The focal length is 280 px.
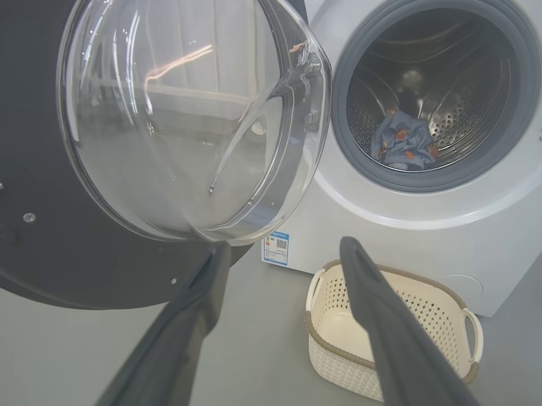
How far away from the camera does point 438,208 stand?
0.513 metres

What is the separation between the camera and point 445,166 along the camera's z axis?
52.5 cm

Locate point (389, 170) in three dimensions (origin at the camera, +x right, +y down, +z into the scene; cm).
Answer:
(24.2, -6.7, 54.4)

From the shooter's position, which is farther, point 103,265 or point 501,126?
point 501,126

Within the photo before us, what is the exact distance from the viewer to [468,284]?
554 mm

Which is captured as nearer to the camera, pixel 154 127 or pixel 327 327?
pixel 154 127

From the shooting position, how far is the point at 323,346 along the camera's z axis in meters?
0.415

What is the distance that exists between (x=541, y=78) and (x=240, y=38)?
17.58 inches

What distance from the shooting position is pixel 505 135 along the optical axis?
0.413 m

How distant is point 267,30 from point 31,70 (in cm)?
20.2

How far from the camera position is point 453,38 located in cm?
56.1

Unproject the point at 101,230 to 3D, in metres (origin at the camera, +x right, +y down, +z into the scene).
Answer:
(-0.142, 0.023, 0.241)

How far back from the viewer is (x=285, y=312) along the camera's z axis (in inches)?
24.45

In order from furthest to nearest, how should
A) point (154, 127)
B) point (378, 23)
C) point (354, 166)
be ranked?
point (354, 166) → point (378, 23) → point (154, 127)

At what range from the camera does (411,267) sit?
581 mm

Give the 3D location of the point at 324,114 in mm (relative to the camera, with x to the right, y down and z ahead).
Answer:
(69, -114, 349)

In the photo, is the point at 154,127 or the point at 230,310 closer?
the point at 154,127

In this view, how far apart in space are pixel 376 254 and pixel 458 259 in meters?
0.162

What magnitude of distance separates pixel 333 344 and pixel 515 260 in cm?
39.5

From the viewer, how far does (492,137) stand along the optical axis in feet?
1.449

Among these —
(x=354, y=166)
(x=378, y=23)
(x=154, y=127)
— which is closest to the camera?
(x=154, y=127)

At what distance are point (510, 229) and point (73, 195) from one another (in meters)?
0.643

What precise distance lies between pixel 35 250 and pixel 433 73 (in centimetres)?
82.0
